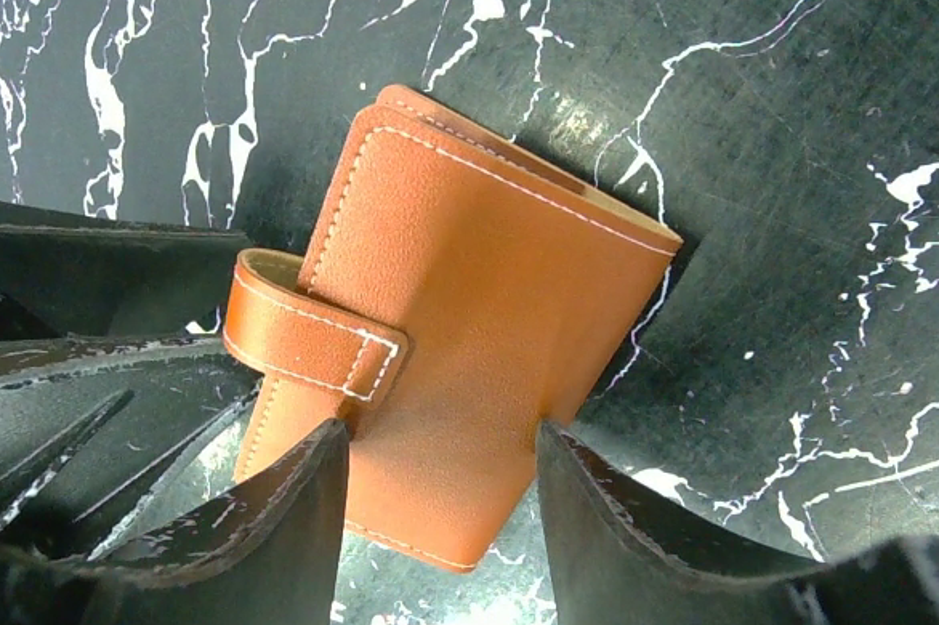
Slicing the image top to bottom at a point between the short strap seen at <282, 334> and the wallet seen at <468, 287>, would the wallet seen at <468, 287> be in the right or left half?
Right.
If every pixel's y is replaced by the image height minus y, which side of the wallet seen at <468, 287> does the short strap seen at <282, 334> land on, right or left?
Left.
